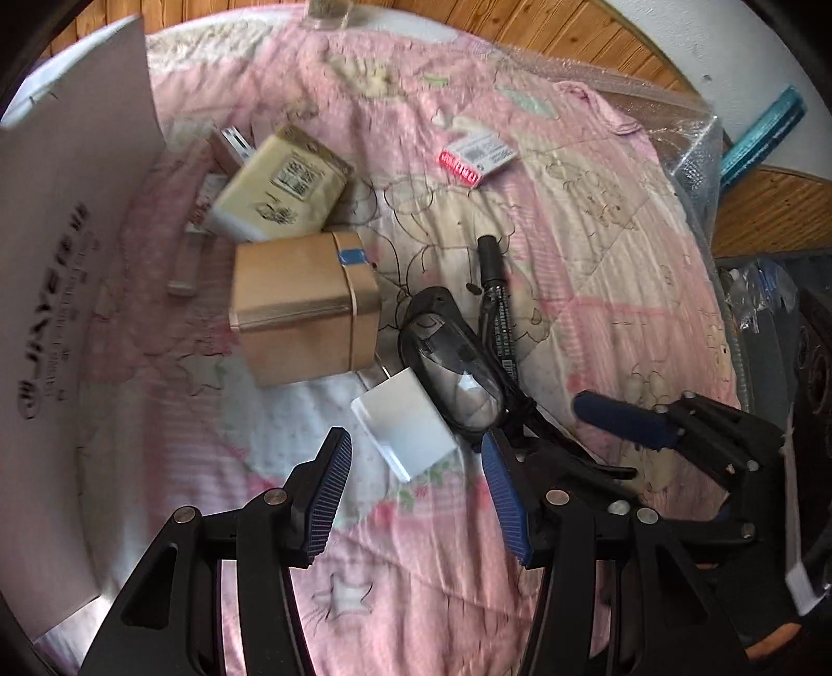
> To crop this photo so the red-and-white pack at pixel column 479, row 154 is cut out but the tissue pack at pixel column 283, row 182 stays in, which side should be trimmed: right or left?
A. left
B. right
B
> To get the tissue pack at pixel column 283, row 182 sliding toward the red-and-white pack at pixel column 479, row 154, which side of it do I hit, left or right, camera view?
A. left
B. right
A
